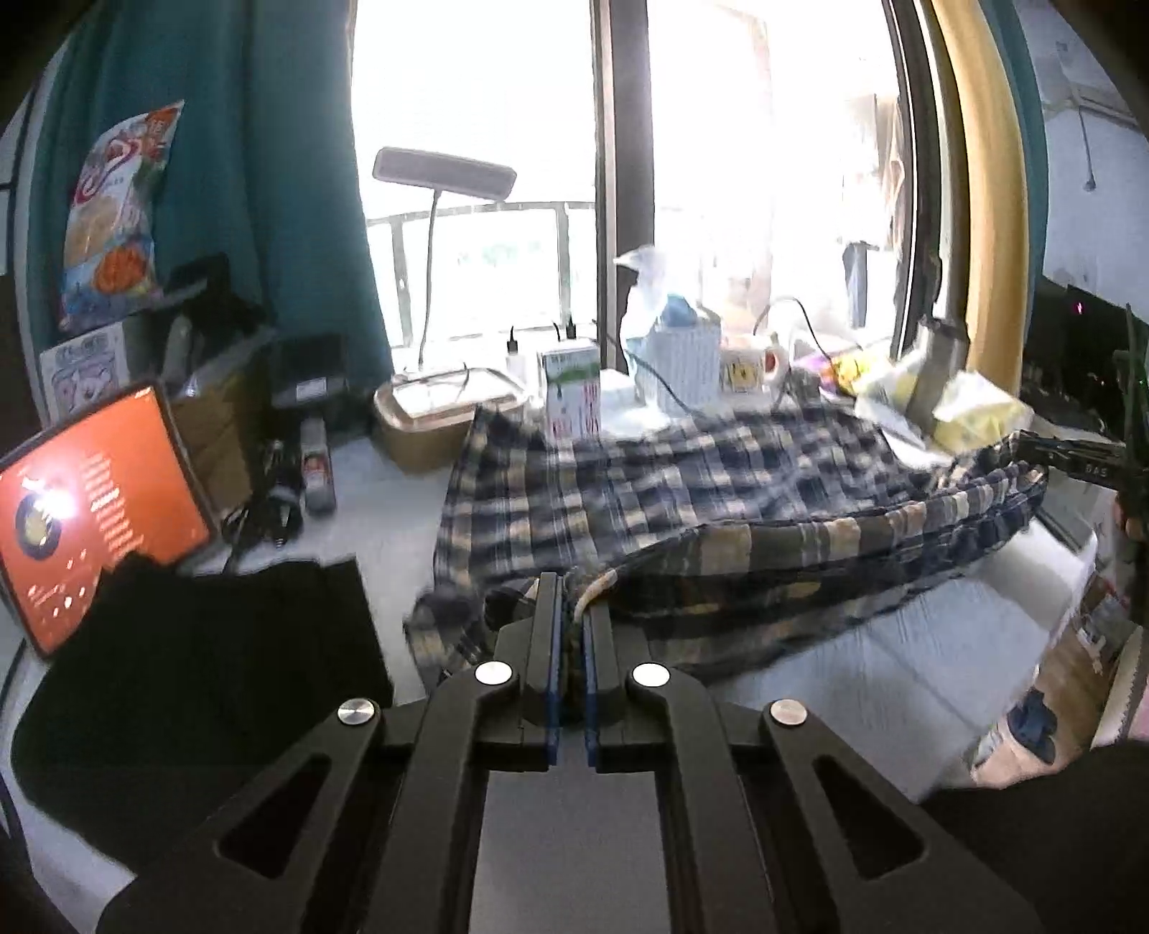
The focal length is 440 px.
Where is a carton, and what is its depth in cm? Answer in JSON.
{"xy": [571, 392], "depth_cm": 48.5}
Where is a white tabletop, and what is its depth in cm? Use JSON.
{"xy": [898, 669], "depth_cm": 20.1}
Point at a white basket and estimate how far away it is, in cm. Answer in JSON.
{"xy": [683, 360], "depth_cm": 53.5}
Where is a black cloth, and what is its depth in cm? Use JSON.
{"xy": [216, 647], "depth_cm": 20.3}
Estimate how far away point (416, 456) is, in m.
0.430
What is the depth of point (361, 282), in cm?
42.5
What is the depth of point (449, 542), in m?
0.335
